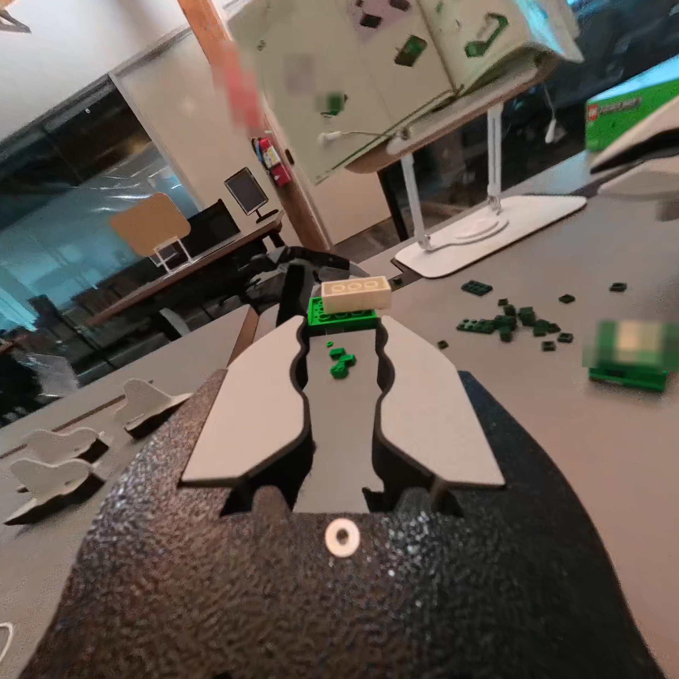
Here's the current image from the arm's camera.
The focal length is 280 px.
Which is nearest the camera out of point <669, 414> and point <460, 131>? Answer: I'd say point <669, 414>.
How far from the camera would you say point <243, 357> is? No need to be exact. Answer: I'd say 4 inches.
how far between point <160, 150> and point <3, 604>
No need to be exact. Answer: About 160 inches apart.
Distance of point <160, 150> from the lens? No need to be exact. Answer: About 122 inches.
What depth would a depth sensor at the camera report for point <428, 154>? No need to be exact. Answer: Its depth is about 137 inches.
Need depth of point <644, 290> from the camera. No need to be exact. Answer: It's about 9 inches away.
i need the depth for point <3, 604>
No need to be exact. Answer: It's about 8 inches away.
need distance point <460, 131> to point <644, 290>
No need to be exact. Answer: Estimated: 118 inches.
